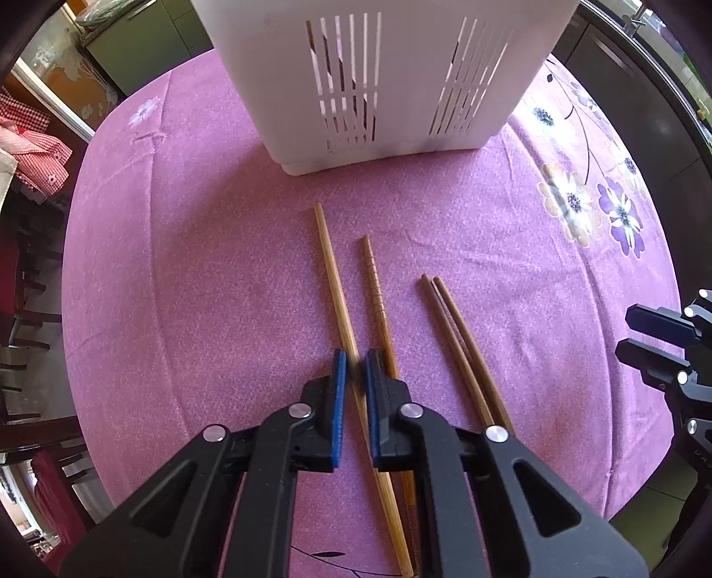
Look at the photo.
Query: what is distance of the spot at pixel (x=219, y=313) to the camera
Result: Somewhere near 0.136m.
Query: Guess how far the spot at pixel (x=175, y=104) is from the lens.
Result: About 0.167m.
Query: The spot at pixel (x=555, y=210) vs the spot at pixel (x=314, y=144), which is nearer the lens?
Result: The spot at pixel (x=314, y=144).
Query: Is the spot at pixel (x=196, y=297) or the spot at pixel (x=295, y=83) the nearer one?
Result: Looks like the spot at pixel (x=295, y=83).
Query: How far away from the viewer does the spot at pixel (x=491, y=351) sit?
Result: Approximately 0.127m.
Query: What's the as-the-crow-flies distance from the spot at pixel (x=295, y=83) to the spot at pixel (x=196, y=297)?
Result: roughly 0.120m
